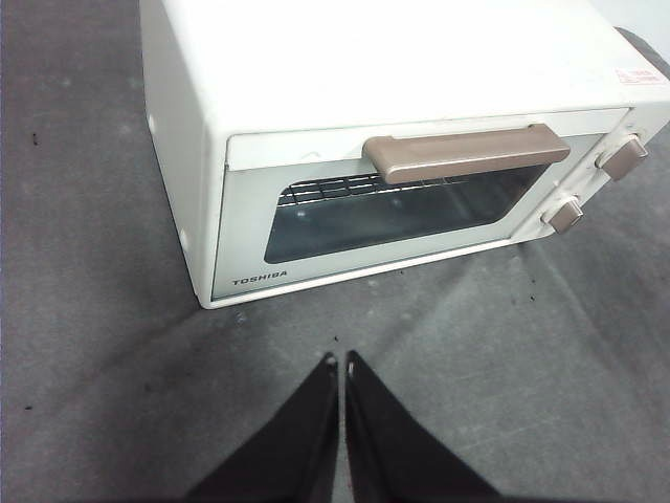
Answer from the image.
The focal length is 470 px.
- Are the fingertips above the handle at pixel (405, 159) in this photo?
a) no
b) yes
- a
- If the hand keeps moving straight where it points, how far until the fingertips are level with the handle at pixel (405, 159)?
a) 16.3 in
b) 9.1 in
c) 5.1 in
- c
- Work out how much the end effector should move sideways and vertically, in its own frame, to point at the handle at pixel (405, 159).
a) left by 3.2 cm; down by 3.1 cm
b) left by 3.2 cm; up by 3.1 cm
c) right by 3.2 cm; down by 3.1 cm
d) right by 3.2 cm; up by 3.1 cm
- d
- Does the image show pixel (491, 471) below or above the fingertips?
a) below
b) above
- a
